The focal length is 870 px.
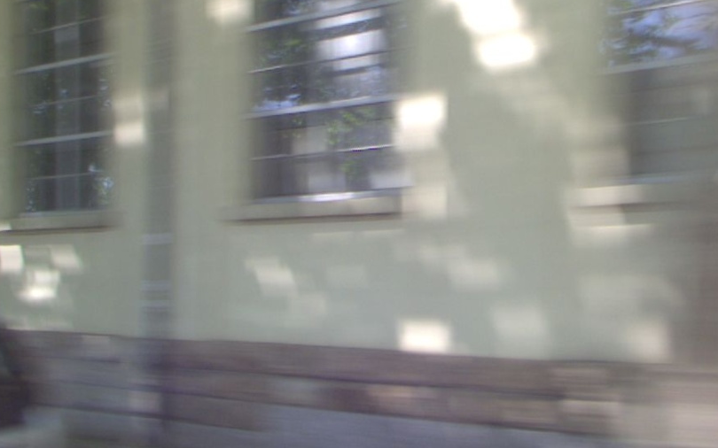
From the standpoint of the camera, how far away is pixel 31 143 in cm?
1043

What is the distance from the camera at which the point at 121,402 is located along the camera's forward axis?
8898 millimetres

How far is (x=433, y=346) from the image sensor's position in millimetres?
7036

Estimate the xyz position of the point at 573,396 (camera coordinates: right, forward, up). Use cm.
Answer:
(158, 628, -122)

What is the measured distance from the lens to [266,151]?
8.89 metres

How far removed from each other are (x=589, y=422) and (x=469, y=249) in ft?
5.28

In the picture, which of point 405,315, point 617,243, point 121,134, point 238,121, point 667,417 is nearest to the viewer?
point 667,417

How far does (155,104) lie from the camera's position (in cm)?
896

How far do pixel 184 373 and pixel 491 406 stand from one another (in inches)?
129

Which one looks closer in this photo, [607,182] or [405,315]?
[607,182]

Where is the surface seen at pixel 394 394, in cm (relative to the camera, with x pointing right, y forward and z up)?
(30, 711, -136)

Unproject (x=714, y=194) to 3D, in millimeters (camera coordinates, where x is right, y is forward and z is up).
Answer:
(1237, 2991, 98)

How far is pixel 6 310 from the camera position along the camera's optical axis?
1025 centimetres

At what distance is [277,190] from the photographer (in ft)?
27.9

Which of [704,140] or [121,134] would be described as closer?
[704,140]

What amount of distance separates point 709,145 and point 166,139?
653cm

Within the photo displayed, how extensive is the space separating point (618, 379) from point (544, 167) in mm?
1622

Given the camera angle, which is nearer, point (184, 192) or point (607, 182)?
point (607, 182)

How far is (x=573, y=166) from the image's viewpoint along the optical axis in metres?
6.53

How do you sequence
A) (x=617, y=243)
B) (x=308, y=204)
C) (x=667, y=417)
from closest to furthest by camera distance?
(x=667, y=417) < (x=617, y=243) < (x=308, y=204)

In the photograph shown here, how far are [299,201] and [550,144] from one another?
2570 mm

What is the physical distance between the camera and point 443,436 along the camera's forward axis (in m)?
6.82

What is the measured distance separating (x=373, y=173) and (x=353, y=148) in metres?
0.33
